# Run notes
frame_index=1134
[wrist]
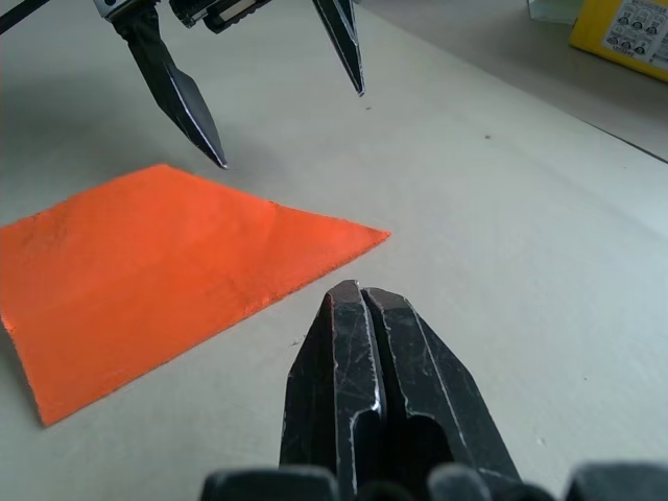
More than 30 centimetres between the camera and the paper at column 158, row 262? No.
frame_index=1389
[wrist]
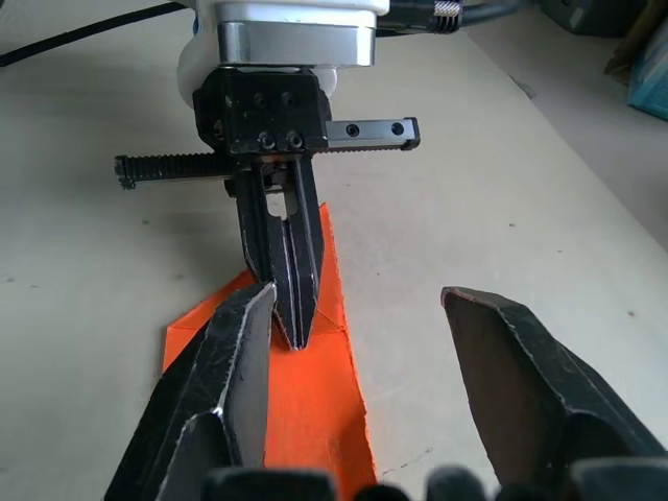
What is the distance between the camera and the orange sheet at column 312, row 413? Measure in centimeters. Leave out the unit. 15.1
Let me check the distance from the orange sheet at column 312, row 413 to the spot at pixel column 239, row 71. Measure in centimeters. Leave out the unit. 12.6
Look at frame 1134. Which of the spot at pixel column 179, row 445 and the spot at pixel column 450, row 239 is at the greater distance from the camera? spot at pixel column 450, row 239
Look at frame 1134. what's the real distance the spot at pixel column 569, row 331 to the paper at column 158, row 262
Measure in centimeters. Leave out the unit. 17.2
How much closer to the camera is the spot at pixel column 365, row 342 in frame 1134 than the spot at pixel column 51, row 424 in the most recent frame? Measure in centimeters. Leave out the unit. 6.4
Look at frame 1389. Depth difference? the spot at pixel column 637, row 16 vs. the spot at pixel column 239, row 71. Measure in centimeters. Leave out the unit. 23.3
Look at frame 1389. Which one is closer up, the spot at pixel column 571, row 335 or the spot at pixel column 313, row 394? spot at pixel column 313, row 394
